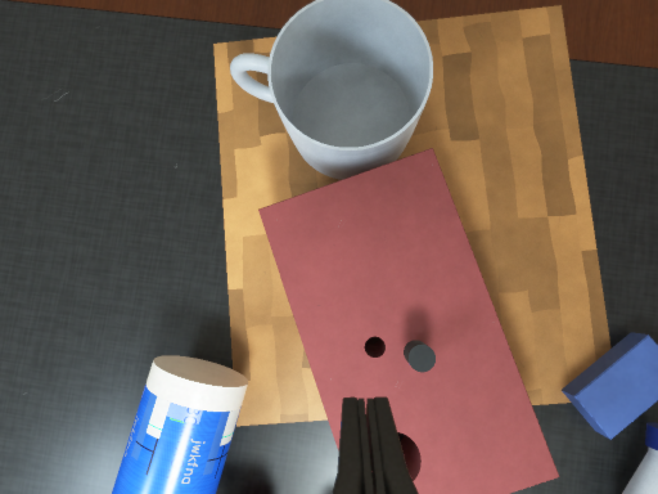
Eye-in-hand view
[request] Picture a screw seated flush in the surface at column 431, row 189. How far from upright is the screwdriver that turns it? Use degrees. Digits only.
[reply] 0
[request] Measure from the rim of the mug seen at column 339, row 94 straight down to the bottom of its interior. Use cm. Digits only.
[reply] 7.6
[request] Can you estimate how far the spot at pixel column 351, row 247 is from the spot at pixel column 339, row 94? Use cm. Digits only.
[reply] 13.9
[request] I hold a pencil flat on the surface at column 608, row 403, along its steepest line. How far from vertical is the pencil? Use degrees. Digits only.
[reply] 90
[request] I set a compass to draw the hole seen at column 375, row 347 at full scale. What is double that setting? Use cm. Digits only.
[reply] 1.2
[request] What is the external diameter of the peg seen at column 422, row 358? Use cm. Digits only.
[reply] 1.4
